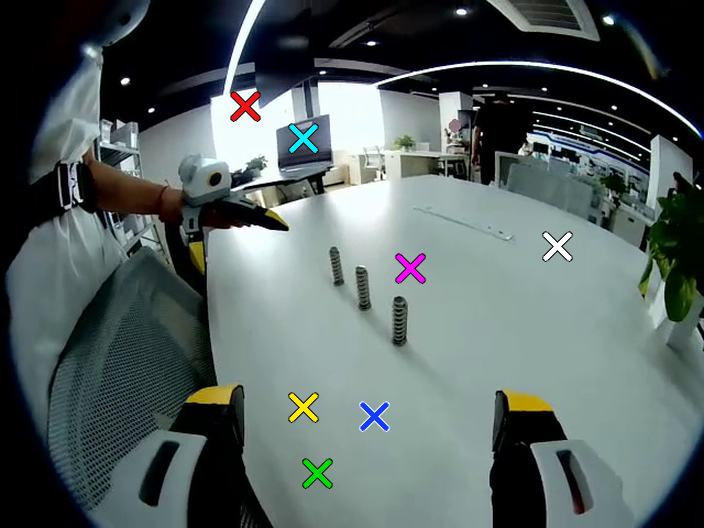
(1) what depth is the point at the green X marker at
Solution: 135 millimeters
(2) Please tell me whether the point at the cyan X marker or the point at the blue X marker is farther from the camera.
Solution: the point at the cyan X marker
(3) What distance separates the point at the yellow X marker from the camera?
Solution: 188 millimeters
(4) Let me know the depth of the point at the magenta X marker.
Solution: 373 millimeters
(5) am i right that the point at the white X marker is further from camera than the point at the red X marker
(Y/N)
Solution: N
